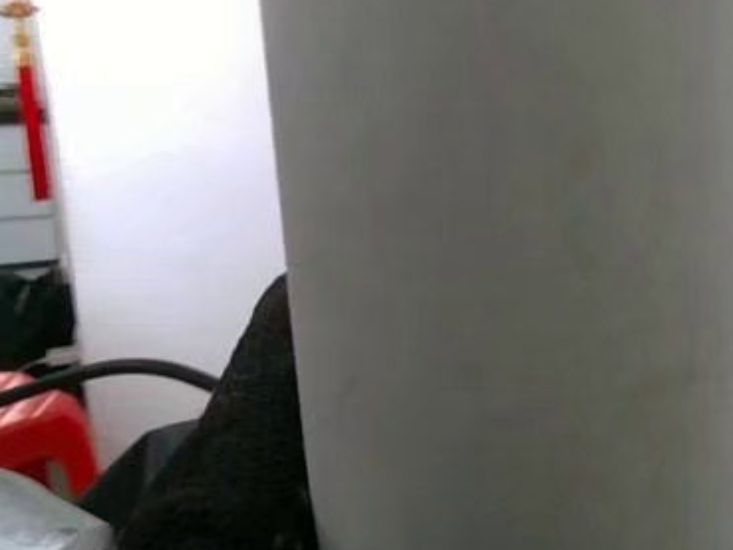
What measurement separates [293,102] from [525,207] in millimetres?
19

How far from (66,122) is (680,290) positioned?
101.4 centimetres

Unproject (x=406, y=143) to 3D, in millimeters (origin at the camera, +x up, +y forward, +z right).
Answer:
(9, 53, 3)

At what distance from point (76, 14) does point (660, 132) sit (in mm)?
1010

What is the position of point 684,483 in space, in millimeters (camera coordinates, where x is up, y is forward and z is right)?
(-14, 53, 21)

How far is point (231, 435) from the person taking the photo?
0.063 metres

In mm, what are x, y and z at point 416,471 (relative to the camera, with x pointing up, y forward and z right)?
(-13, 54, 3)

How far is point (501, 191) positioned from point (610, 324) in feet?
0.036

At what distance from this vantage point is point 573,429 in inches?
2.02

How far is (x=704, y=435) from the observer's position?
53 millimetres

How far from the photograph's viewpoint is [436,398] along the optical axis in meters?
0.053

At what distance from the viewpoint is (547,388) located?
0.168ft

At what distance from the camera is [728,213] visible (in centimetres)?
5.3

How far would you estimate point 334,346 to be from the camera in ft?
0.186

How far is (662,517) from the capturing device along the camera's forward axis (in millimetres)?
53

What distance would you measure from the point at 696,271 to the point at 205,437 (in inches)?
1.52

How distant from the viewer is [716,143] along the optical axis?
53 mm

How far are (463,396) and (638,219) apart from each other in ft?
0.053
